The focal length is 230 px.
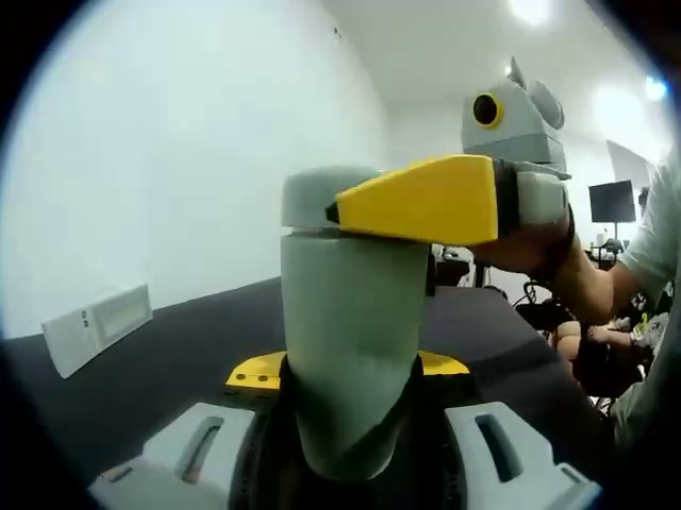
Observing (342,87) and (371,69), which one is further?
(371,69)

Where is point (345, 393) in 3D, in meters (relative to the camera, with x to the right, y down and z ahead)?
(0.000, 0.053, 0.075)

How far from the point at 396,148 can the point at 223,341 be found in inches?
97.02

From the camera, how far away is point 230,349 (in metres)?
0.240

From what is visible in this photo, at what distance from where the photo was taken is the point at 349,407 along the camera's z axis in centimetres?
7.5

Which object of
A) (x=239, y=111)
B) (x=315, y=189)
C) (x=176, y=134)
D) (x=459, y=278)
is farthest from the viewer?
(x=459, y=278)

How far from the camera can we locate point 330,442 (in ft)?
0.261

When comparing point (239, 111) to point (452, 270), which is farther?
point (452, 270)

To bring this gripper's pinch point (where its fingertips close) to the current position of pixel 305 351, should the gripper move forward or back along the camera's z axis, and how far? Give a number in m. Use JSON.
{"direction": "back", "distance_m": 0.046}

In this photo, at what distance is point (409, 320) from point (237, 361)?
0.221 metres

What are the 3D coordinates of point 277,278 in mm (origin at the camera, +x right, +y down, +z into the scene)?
(-221, 74, 704)

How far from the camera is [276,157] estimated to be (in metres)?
0.681

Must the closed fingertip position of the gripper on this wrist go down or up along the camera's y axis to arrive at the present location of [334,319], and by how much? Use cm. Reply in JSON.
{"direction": "up", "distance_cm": 3.0}

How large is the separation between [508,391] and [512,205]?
19.1cm

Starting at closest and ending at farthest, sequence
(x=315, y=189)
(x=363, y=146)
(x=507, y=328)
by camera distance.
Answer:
(x=315, y=189) → (x=507, y=328) → (x=363, y=146)

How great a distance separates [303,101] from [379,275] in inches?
39.13

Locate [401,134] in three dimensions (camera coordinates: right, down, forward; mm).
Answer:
(626, -1350, 2177)

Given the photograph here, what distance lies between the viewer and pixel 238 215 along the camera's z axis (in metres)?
0.562

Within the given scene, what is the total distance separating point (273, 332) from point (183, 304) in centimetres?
26.1

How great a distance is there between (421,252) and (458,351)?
23.3 centimetres

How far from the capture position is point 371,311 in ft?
0.234

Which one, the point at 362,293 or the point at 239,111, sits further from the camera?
the point at 239,111

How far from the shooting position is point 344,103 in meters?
1.148

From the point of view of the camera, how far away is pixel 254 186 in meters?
0.610

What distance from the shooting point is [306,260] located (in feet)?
0.239

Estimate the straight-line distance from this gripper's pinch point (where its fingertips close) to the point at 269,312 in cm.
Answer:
30.1

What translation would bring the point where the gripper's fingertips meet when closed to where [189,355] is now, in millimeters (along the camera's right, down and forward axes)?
(-187, 71, 81)
